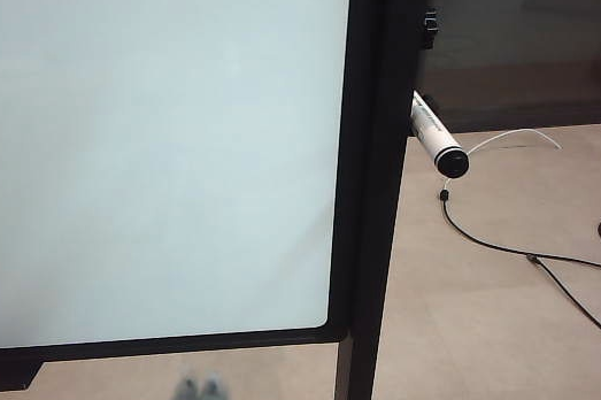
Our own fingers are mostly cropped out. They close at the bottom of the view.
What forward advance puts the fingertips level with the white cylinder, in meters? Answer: 0.186
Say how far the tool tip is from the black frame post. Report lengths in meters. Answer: 0.244
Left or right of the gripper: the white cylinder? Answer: right
